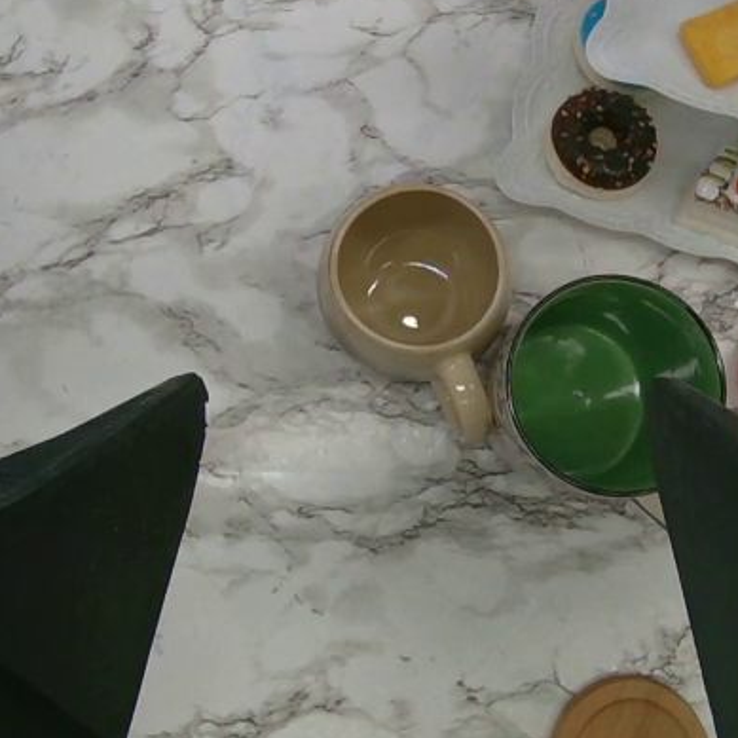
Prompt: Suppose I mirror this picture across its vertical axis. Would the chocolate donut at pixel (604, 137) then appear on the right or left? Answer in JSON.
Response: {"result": "left"}

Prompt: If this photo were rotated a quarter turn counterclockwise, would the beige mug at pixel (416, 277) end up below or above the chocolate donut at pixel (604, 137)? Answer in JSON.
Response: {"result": "below"}

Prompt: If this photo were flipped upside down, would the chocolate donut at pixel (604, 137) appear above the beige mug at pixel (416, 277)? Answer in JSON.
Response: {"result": "no"}

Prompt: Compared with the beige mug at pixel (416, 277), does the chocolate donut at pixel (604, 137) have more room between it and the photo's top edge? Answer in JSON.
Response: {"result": "no"}

